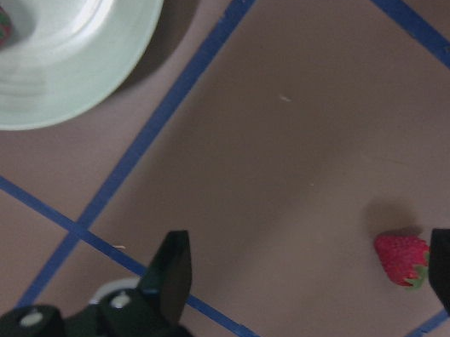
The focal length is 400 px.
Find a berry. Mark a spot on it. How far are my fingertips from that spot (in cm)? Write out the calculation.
Where the fingertips would meet: pixel (308, 239), depth ≈ 15.9 cm
Berry: pixel (401, 258), depth ≈ 23.4 cm
Forward = object depth - fingertip depth = 23.4 - 15.9 = 7.5 cm
Right of the fingertips ≈ 6.0 cm
Down from the fingertips ≈ 2.9 cm
Total distance = sqrt(forward^2 + right^2 + down^2) = sqrt(7.5^2 + 6.0^2 + 2.9^2) = 10.0 cm
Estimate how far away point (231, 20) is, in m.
0.210
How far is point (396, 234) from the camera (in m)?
0.254
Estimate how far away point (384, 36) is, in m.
0.208
